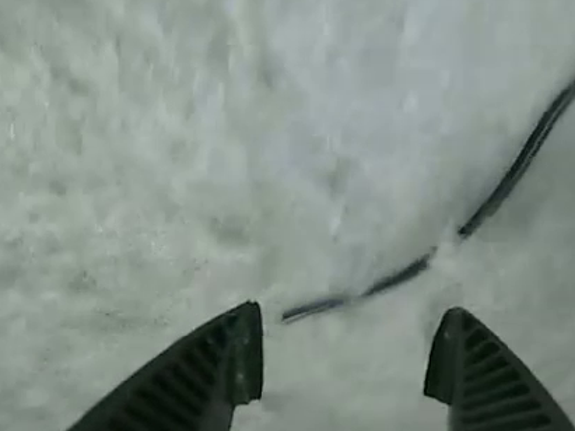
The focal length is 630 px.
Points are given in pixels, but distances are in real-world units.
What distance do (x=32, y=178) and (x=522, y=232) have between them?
0.155 m

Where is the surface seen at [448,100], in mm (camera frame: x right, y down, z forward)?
(48, -35, 188)

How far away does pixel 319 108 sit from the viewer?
189mm

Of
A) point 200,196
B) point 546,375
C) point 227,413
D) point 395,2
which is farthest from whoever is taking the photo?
point 546,375

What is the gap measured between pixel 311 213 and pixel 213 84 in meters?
0.050

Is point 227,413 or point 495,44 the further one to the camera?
point 495,44

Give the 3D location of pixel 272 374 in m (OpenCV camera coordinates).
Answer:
(-0.005, 0.056, 0.222)

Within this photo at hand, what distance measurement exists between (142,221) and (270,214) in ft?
0.133

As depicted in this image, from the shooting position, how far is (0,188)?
0.199 m

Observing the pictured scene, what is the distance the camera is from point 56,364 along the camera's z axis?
0.727ft

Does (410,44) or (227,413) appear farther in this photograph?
(410,44)

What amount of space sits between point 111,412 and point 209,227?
0.363ft

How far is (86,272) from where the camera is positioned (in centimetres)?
20.9

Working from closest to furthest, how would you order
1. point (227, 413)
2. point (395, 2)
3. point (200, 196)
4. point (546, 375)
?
1. point (227, 413)
2. point (395, 2)
3. point (200, 196)
4. point (546, 375)

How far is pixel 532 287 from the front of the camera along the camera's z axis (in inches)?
8.24

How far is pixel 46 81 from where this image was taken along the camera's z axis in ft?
0.614

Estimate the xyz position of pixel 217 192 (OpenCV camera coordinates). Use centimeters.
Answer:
(-2.2, -0.7, 19.8)

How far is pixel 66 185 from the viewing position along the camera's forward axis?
0.650 ft

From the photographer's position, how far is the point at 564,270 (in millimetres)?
207

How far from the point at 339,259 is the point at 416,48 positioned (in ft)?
0.231

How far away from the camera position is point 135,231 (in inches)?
8.01

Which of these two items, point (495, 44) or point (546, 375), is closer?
point (495, 44)

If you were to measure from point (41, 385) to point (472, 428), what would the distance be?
0.175 metres
